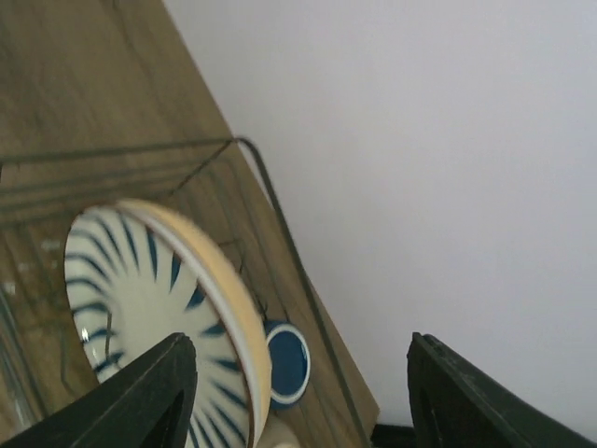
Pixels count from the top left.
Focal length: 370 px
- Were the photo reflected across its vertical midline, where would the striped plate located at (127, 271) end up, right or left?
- Right.
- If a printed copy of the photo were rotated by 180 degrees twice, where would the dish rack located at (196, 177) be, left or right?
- Left.
